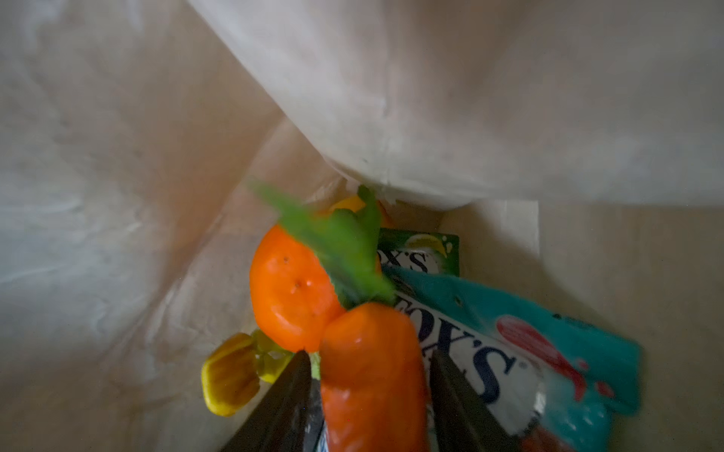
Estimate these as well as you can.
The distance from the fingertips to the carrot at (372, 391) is 1.5 cm.
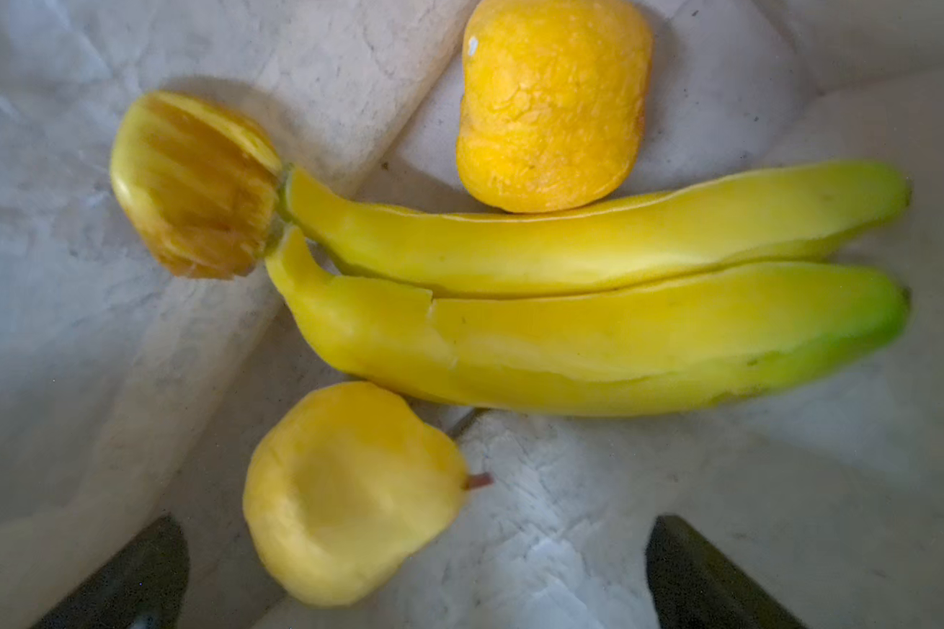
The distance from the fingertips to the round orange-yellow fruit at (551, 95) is 10.5 cm.
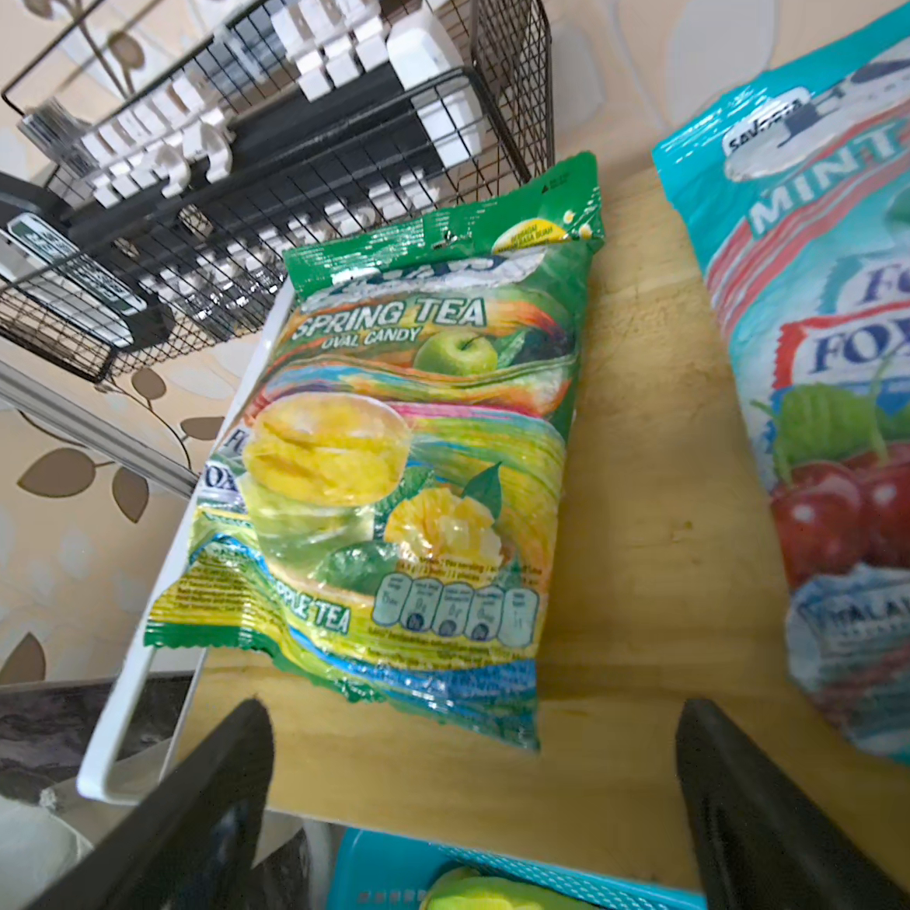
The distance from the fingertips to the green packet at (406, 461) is 6.3 cm.
